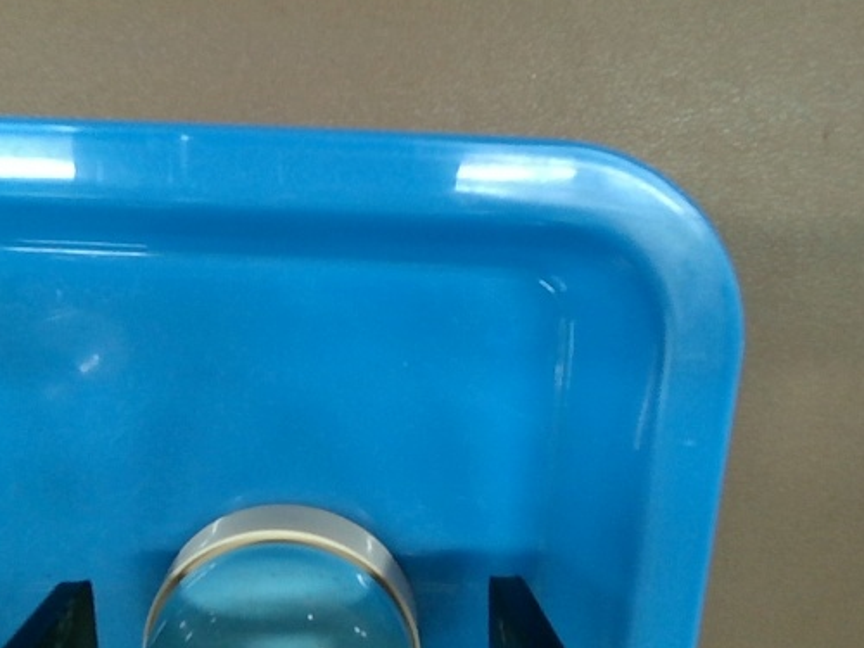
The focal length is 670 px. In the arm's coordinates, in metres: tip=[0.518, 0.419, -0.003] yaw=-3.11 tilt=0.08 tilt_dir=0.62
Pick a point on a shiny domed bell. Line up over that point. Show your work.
Shiny domed bell: at (279, 621)
Spot straight below the gripper: (291, 589)
Gap right in the picture ~ 0.001 m
Gap up in the picture ~ 0.010 m (measured in the arm's xy plane; from this camera angle, the point appears below the landing spot)
Picture right, in the arm's axes = (cos(yaw), sin(yaw)) = (cos(-3.11), sin(-3.11)) = (-1.000, -0.032)
Picture up, in the arm's axes = (-sin(yaw), cos(yaw)) = (0.032, -1.000)
Move = gap right * picture right + gap up * picture up = 0.001 * (-1.000, -0.032) + 0.010 * (0.032, -1.000) = (-0.001, -0.010) m
New position = tip + move = (0.518, 0.419) + (-0.001, -0.010) = (0.517, 0.409) m
Length of the move = sqrt((-0.001)**2 + (-0.010)**2) = 0.010 m
Lined up before the move (within 0.02 m)? 0.010 < 0.02, so yes
